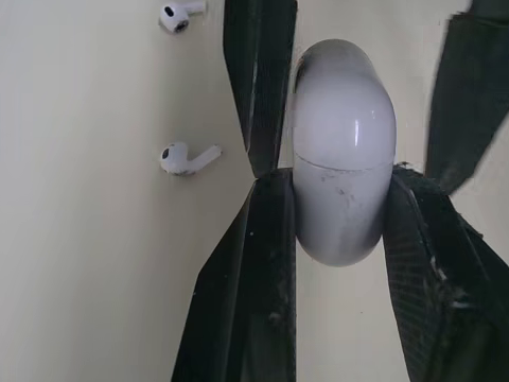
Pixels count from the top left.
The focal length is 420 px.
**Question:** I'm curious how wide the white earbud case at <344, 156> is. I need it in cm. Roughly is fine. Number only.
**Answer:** 2

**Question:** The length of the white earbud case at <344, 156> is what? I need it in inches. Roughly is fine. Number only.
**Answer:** 2

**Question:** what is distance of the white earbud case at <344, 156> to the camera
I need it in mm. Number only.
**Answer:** 77

